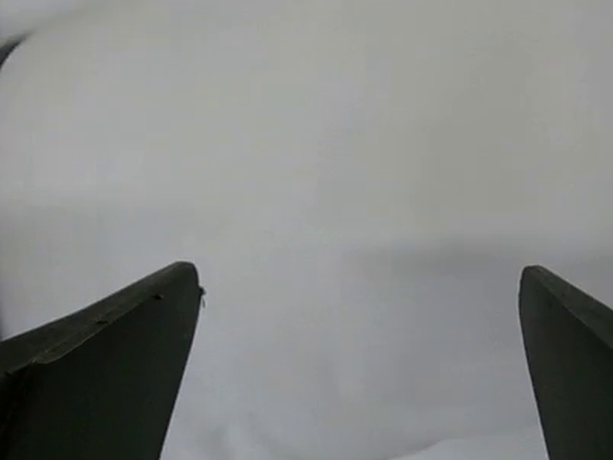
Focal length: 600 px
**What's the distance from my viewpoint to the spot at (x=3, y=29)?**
Approximately 21.1 in

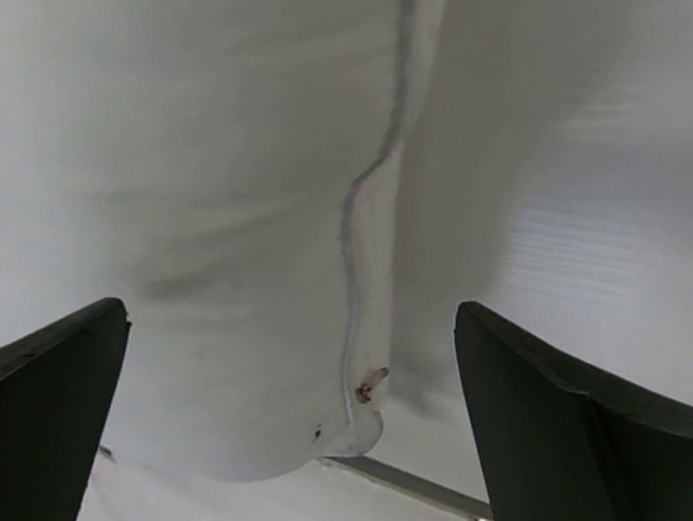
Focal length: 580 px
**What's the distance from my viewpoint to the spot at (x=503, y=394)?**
Approximately 4.4 in

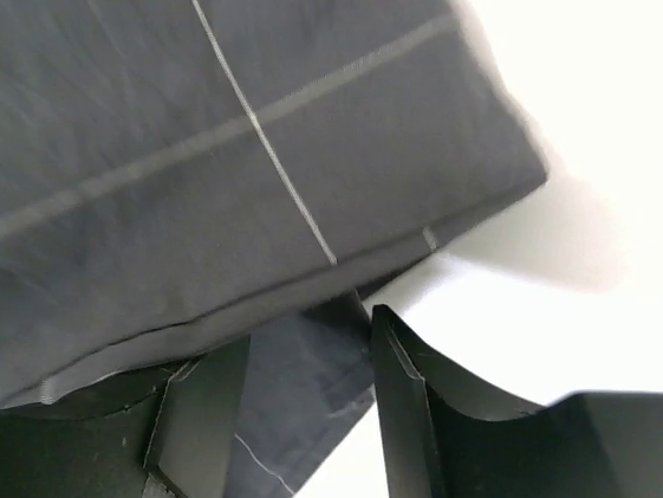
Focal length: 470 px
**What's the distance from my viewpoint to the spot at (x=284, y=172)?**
Approximately 5.6 in

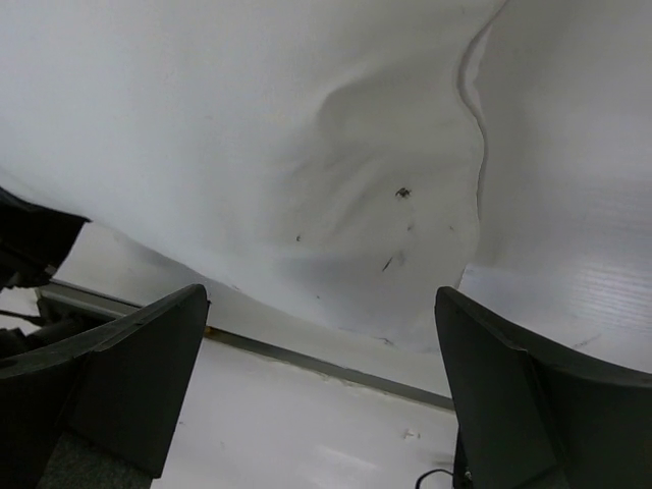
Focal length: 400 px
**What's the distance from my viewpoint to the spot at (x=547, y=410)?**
Approximately 2.7 in

